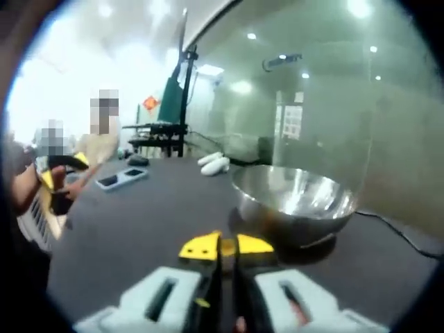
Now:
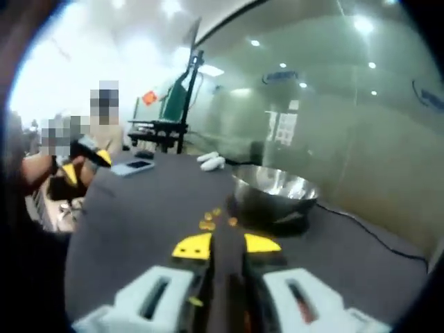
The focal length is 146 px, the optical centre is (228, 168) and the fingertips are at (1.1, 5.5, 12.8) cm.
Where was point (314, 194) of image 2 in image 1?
[348, 201]
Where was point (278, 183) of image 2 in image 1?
[299, 187]
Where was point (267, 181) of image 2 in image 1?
[283, 185]
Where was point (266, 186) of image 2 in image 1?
[283, 192]
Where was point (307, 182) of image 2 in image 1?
[334, 183]
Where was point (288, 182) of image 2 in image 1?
[312, 185]
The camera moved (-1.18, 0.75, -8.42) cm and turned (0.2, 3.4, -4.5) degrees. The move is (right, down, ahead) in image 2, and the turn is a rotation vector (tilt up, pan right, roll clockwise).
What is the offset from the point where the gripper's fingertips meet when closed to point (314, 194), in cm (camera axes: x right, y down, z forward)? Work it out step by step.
In image 1: (348, 201)
Lens distortion: too large to triangulate
Depth by eye ≈ 26.8 cm
Right of the camera ≈ 18.4 cm
Down from the camera ≈ 5.6 cm
Offset = (right, down, depth) - fingertips = (18.4, 5.6, 26.8) - (1.1, 5.5, 12.8) = (17.3, 0.1, 14.0) cm
Between the fingers? no
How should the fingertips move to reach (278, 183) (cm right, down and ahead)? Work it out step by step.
In image 1: (299, 187)
Lens distortion: small
Without the rotation = (299, 187) rotated by (-0.2, -3.4, 4.5) degrees = (287, 192)
Shift in x = 287 - 278 = 9 px, too small to triangulate
Depth by eye ≈ 35.6 cm
Right of the camera ≈ 12.9 cm
Down from the camera ≈ 3.9 cm
Offset = (right, down, depth) - fingertips = (12.9, 3.9, 35.6) - (1.1, 5.5, 12.8) = (11.8, -1.6, 22.8) cm
Between the fingers? no
